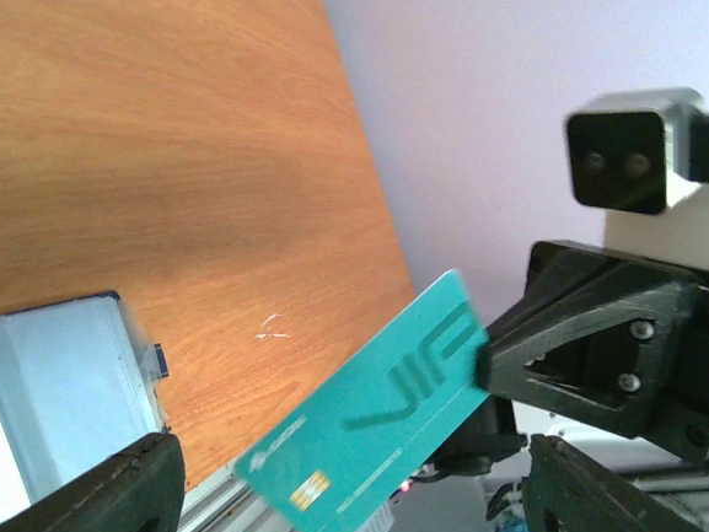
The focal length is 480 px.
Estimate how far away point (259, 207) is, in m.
0.45
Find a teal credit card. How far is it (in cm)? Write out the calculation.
Location: (342, 453)
Edges: (280, 512), (474, 317)
Span in the image = √((474 - 280)² + (512 - 317)²) = 275 px
Physical span ≈ 8.2 cm
Distance from the camera = focal length · physical span / span in the image = 480 · 8.2 / 275 = 14.3 cm
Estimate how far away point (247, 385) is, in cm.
38.1
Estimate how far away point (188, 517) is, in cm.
30.8
